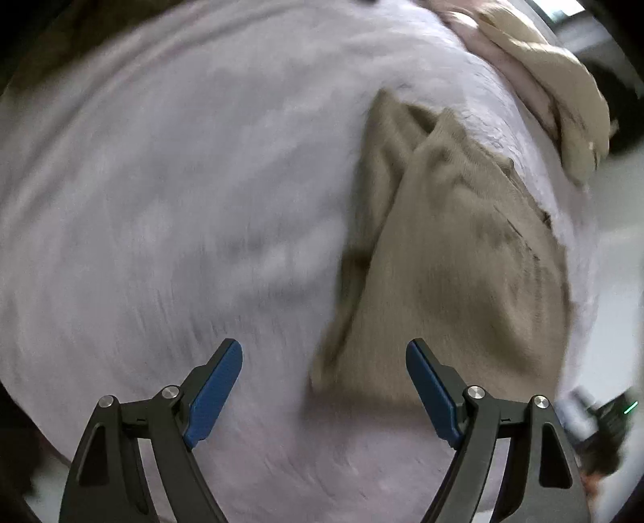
Relative to the bed at (160, 201), the beige knit at (451, 258) is further back by 5 centimetres.
The estimated depth of the surface at (228, 333) from the camera is 13 centimetres.
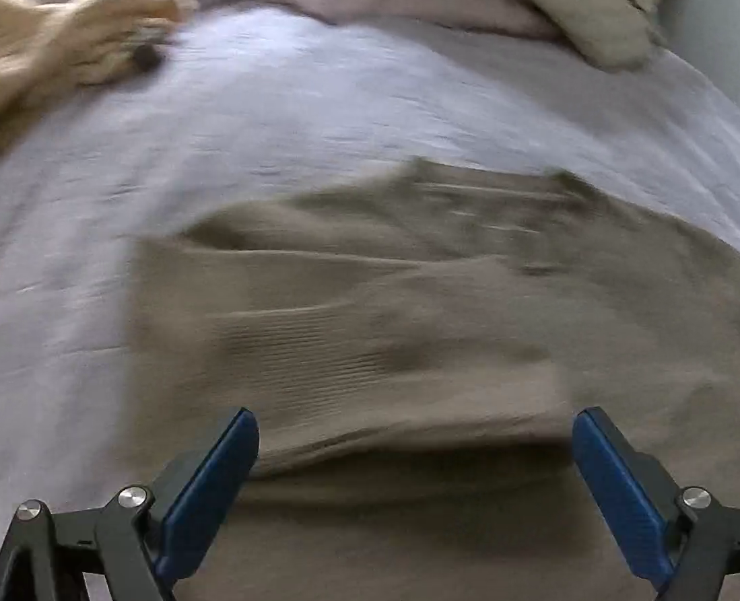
Relative to the surface at (666, 332), the bed at (343, 118) is further back by 10 centimetres.
The estimated depth of the surface at (274, 503) from the camera is 17 centimetres.
